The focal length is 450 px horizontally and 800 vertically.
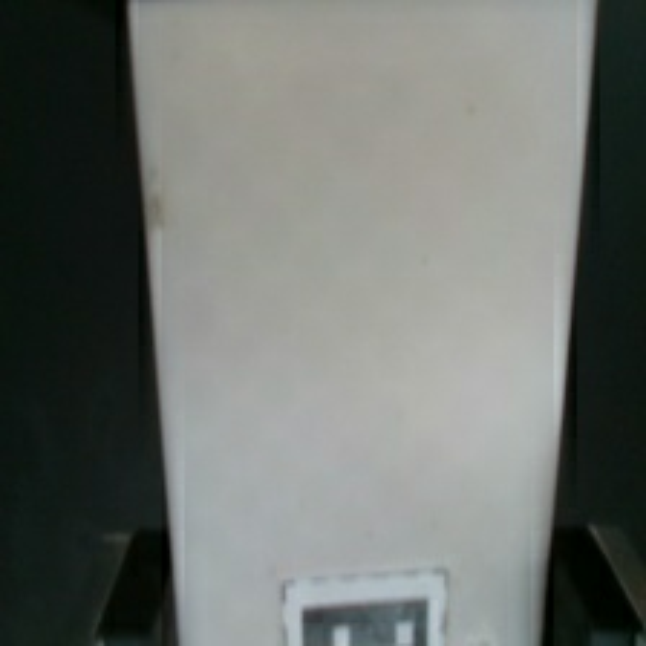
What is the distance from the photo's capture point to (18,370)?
0.737 ft

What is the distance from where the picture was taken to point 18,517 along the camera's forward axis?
0.235 meters

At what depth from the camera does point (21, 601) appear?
24.2 cm

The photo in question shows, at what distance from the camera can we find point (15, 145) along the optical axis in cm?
20.9

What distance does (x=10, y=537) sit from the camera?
0.236m

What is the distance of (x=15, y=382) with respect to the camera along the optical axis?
0.225m
